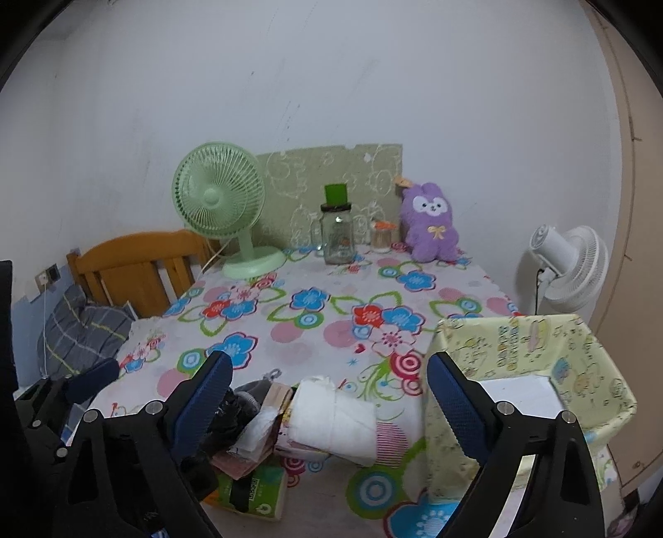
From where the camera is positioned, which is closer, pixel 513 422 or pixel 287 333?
pixel 513 422

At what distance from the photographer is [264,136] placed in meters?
0.604

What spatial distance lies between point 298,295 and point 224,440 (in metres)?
0.345

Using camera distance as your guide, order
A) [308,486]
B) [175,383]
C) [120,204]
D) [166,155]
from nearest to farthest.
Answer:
[308,486], [175,383], [166,155], [120,204]

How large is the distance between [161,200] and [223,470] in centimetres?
83.0

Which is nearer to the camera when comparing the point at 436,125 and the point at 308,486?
the point at 308,486

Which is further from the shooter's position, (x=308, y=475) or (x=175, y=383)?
(x=175, y=383)

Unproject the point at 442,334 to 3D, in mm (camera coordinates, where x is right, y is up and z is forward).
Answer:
(101, -45, 211)

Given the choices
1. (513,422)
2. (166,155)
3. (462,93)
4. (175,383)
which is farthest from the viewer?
(166,155)

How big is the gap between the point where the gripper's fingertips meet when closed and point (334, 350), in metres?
0.232

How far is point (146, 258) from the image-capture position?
2.478 ft

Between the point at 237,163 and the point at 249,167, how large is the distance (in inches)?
1.00

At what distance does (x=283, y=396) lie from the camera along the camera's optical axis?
0.747ft

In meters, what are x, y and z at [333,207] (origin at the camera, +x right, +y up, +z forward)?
(0.009, 0.173, 0.557)

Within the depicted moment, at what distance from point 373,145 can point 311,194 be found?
0.722 ft

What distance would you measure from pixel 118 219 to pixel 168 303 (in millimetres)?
405

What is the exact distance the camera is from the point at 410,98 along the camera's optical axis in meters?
0.529

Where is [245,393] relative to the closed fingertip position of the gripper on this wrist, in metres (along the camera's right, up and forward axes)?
(-0.087, -0.076, 0.106)

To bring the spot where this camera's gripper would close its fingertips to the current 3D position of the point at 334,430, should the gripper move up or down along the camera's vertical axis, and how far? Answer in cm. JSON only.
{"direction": "down", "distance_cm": 9.0}

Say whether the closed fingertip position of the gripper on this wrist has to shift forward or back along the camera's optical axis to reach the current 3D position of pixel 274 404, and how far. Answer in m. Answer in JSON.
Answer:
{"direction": "forward", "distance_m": 0.092}

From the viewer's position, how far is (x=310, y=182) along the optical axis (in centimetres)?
66.4

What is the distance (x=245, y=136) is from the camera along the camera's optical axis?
1.979 feet

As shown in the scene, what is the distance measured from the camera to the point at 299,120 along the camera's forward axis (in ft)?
1.907

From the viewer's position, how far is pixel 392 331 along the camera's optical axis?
379 millimetres

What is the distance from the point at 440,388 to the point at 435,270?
494 mm

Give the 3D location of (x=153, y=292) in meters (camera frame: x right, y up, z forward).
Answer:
(-0.691, -0.034, 0.827)

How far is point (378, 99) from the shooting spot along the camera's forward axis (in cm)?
53.9
